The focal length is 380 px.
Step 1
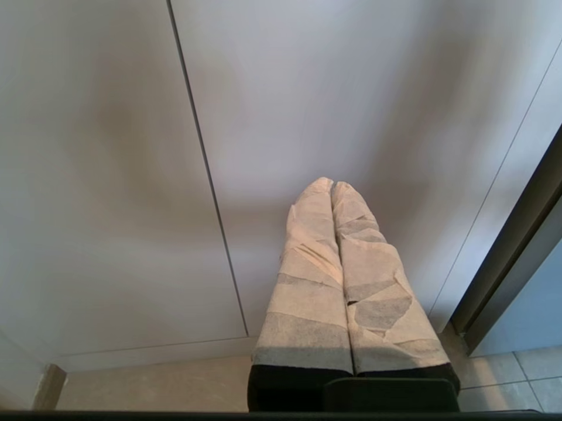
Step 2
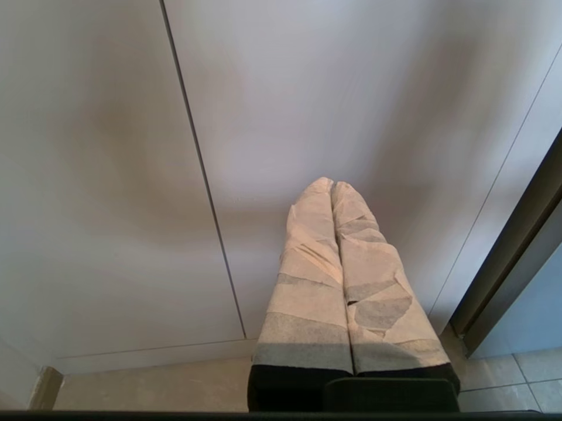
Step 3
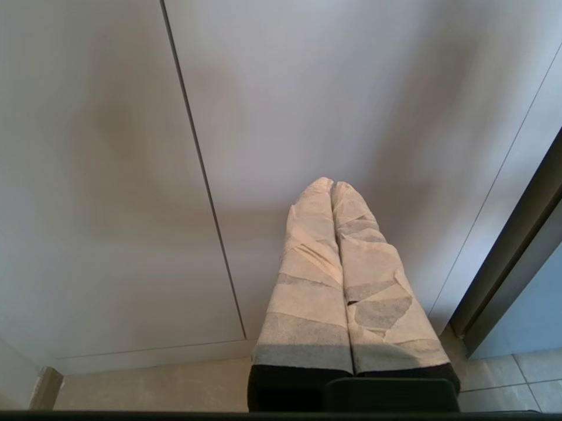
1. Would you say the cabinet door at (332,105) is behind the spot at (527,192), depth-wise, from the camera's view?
no
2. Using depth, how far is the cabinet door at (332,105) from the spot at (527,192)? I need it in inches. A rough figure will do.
18 inches
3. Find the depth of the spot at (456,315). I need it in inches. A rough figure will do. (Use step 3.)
39 inches
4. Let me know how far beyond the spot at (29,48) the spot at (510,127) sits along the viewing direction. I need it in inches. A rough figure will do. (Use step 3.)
6 inches
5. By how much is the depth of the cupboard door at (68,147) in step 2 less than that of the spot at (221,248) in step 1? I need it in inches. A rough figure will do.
8 inches
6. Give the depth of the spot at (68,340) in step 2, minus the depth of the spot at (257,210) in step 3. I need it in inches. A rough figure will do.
9 inches
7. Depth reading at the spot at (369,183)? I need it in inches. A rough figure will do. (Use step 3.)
23 inches
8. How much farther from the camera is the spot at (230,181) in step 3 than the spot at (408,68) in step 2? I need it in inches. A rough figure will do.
4 inches
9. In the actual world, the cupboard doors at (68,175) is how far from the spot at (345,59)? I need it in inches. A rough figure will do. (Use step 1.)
15 inches
